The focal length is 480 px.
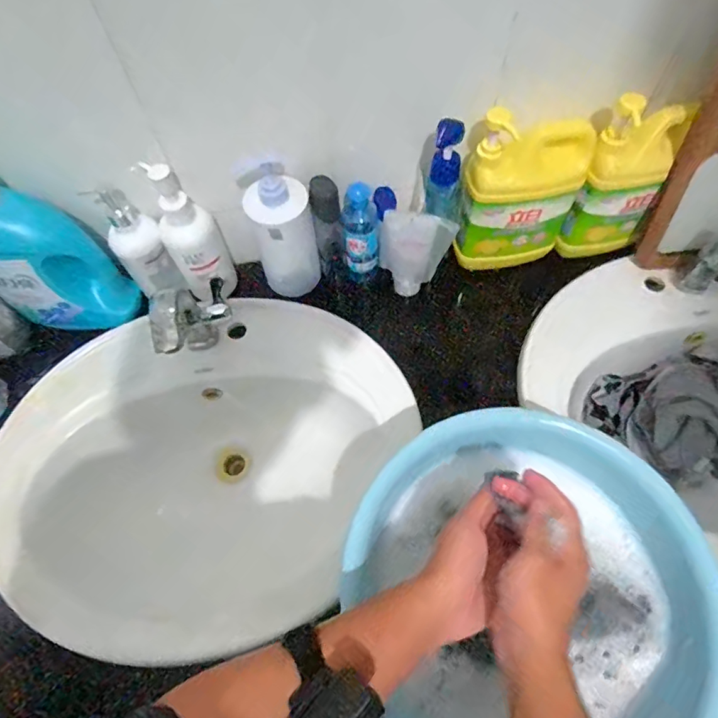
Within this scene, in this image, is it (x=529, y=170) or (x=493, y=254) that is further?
(x=493, y=254)

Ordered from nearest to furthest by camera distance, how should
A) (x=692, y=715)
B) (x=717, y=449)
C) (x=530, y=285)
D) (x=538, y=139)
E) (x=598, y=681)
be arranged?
(x=692, y=715), (x=598, y=681), (x=538, y=139), (x=717, y=449), (x=530, y=285)

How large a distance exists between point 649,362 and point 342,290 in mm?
472

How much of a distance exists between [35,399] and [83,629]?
295 mm

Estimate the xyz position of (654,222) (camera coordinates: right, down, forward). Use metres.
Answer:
(0.399, -0.184, 0.652)

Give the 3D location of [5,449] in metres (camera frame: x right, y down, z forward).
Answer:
(-0.452, 0.115, 0.618)

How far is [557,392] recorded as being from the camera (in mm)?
646

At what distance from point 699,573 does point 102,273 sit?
2.478 ft

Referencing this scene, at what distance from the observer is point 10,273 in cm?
59.5

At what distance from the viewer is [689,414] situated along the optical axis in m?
0.636

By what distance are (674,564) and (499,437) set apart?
197 mm

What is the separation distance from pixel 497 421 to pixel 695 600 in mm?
234

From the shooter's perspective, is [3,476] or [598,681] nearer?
[598,681]

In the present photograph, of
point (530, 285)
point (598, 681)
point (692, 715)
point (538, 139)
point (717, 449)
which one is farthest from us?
point (530, 285)

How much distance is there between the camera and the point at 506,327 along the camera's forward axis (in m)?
0.779

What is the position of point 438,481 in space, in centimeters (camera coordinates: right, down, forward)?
(8.8, 13.6, 53.3)

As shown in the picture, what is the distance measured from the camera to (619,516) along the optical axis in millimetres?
503

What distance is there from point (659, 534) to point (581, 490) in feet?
0.259

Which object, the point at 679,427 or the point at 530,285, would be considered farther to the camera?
the point at 530,285

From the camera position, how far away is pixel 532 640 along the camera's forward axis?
345 mm

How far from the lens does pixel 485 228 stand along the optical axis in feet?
2.108

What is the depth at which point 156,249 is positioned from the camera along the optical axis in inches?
25.11

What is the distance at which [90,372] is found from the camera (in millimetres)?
661
